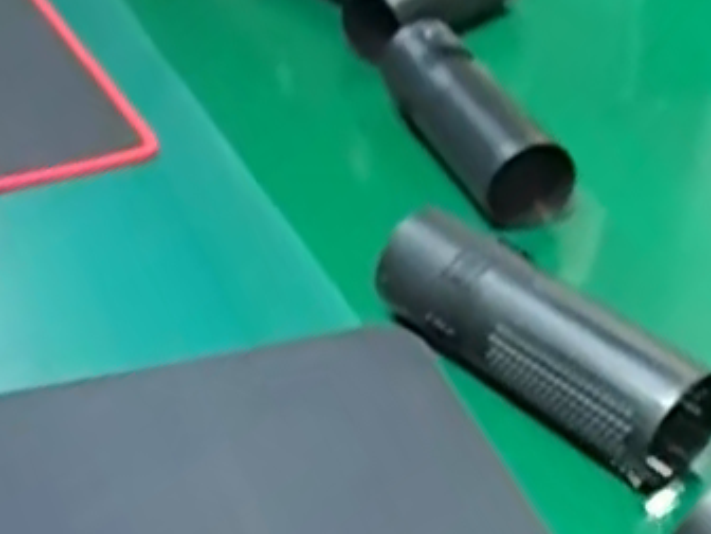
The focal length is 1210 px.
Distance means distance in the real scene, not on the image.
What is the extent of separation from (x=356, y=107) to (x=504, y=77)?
0.177 metres

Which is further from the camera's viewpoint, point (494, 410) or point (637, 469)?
point (494, 410)

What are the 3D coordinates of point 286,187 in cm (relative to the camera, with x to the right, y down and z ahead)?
(-8.5, -9.8, 149.3)

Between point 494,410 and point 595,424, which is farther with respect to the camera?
point 494,410

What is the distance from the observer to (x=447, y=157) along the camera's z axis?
77.0cm

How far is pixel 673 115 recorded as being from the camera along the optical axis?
1388mm

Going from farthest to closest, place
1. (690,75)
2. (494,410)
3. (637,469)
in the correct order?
(690,75)
(494,410)
(637,469)

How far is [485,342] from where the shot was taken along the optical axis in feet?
1.895

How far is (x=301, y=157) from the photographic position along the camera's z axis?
4.828ft

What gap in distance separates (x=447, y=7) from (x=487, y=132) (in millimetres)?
315

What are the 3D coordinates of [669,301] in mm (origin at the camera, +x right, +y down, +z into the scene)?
(374, 42, 1478)

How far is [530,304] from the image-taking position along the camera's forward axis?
56.7 cm

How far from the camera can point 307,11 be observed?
50.31 inches

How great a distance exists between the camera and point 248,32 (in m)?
1.353

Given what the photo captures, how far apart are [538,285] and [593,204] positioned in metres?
0.896

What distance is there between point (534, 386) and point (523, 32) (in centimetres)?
92.6

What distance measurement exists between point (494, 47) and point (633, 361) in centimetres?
91.7

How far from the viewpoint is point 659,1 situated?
1.332 m

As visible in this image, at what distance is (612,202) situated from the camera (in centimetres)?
144.0

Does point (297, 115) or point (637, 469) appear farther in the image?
point (297, 115)

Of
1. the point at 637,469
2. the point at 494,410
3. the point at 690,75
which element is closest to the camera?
the point at 637,469

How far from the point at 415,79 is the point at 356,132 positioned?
0.664 meters

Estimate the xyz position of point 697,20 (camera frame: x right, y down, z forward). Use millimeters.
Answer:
(368, -266, 1339)
